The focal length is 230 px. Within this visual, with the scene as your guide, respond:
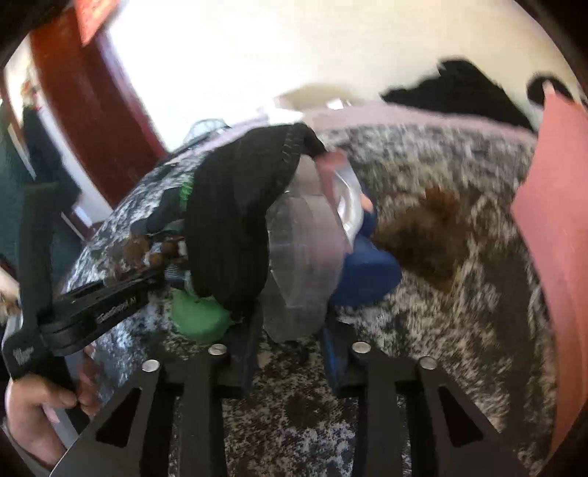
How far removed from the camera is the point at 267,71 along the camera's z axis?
460 millimetres

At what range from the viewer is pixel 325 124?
1.153 ft

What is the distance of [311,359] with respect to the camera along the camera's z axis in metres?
0.127

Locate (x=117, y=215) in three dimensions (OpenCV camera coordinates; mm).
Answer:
(-372, -75, 384)

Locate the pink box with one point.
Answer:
(559, 228)

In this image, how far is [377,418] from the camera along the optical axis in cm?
4.5

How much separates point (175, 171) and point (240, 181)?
41.3 centimetres

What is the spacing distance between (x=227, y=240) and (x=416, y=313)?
12.1cm

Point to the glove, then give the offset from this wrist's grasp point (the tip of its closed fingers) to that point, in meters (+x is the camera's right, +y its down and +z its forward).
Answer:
(235, 228), offset (-0.023, -0.045, -0.037)

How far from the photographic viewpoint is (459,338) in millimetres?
103

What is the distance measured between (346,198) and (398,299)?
2.95 inches

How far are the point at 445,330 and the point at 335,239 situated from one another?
9.5cm

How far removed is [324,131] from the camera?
32.7 cm

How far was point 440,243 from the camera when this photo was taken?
149 millimetres

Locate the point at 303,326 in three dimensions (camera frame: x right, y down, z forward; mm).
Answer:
(8, 40, 114)

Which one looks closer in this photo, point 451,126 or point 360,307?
point 360,307

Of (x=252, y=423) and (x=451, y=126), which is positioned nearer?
(x=252, y=423)

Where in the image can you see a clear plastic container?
(305, 264)

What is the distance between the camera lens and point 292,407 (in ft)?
0.357
